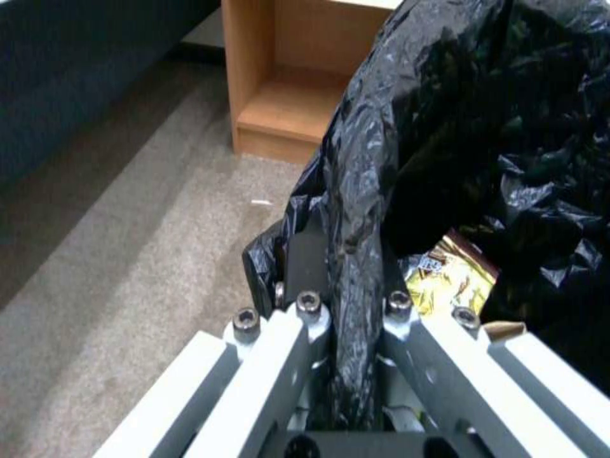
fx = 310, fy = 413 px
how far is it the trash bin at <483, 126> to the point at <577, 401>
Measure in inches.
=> 5.6
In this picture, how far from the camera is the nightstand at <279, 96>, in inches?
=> 31.3
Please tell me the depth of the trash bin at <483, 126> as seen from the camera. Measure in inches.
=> 7.0
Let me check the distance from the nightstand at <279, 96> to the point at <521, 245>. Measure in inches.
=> 26.4
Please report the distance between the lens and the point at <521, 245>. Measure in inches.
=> 8.5
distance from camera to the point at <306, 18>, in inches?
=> 33.8
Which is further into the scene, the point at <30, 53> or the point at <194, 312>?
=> point at <194, 312>
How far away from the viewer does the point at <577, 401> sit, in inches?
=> 2.5
